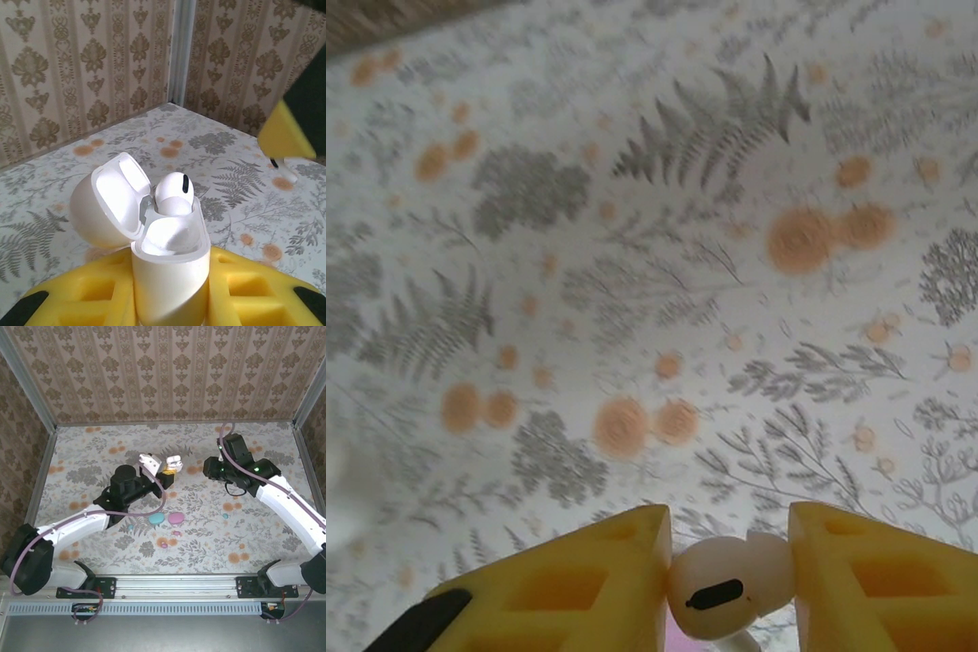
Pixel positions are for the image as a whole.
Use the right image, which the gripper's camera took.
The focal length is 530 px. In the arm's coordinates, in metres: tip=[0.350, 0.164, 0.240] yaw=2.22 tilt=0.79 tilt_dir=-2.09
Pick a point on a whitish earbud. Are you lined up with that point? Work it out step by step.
Whitish earbud: pixel (717, 593)
Where the gripper would land, going straight down: (730, 527)
Offset right in the image ≈ 0.001 m
Offset up in the image ≈ -0.008 m
Image right, in the arm's axes = (cos(yaw), sin(yaw)) = (cos(2.22), sin(2.22)) = (-0.605, 0.797)
Image up, in the arm's axes = (-sin(yaw), cos(yaw)) = (-0.797, -0.605)
Move = offset right × image right + offset up × image up = 0.001 × (-0.605, 0.797) + (-0.008) × (-0.797, -0.605) = (0.006, 0.006) m
Goal = tip + move = (0.350, 0.164) + (0.006, 0.006) = (0.356, 0.170) m
Distance to move = √(0.006² + 0.006²) = 0.008 m
Lined up (within 0.02 m)? 0.008 < 0.02, so yes
